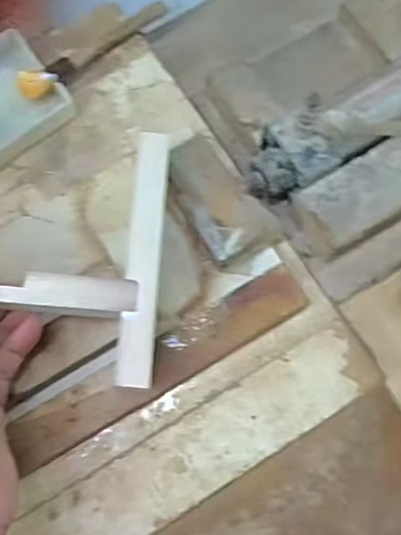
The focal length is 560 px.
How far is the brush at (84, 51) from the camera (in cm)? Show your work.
Edge pixels: (26, 75), (168, 8)
Physical size parallel to the image plane ≈ 11.0 cm
Size in the image = √((168 - 26)² + (75 - 8)²) = 157 px
Distance = focal length × physical size / size in the image = 560 × 11.0 / 157 = 39.2 cm
